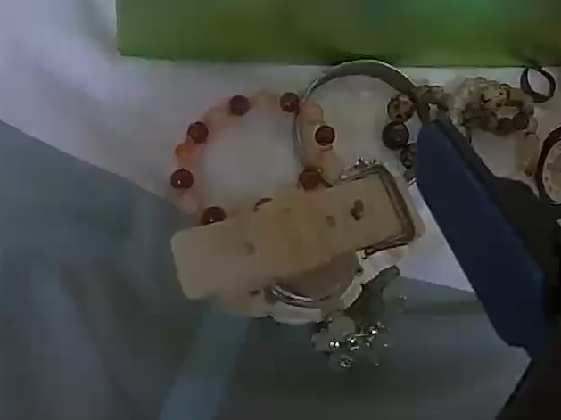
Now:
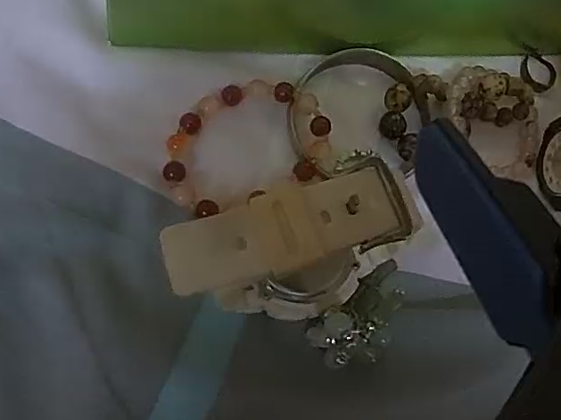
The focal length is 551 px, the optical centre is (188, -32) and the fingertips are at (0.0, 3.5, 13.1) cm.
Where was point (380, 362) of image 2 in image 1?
[383, 365]
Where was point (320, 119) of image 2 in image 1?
[325, 129]
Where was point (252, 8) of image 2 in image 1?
[260, 20]
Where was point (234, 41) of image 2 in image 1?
[241, 52]
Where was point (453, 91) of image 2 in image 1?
[455, 102]
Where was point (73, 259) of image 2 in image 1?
[83, 266]
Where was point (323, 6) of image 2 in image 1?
[329, 19]
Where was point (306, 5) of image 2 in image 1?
[312, 18]
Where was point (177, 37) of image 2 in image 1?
[186, 49]
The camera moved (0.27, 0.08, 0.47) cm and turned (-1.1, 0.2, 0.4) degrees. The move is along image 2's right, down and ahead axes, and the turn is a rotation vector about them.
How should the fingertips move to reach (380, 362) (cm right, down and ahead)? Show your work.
Same point in image 1: (383, 365)
Lens distortion: too large to triangulate
Estimated depth ≈ 13.6 cm
Right of the camera ≈ 6.2 cm
Down from the camera ≈ 12.8 cm
From the fingertips = (right, down, depth) − fingertips = (6.2, 12.8, 13.6) − (0.0, 3.5, 13.1) = (6.2, 9.3, 0.5) cm
Between the fingers? no
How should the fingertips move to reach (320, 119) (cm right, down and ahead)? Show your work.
Same point in image 1: (325, 129)
Lens distortion: small
Corrected for the turn = (325, 129) rotated by (1.1, -0.2, -0.4) degrees = (323, 117)
Shift in x = 323 − 320 = 3 px, too small to triangulate
Estimated depth ≈ 19.3 cm
Right of the camera ≈ 4.9 cm
Down from the camera ≈ 5.6 cm
From the fingertips = (right, down, depth) − fingertips = (4.9, 5.6, 19.3) − (0.0, 3.5, 13.1) = (4.9, 2.1, 6.2) cm
Between the fingers? no
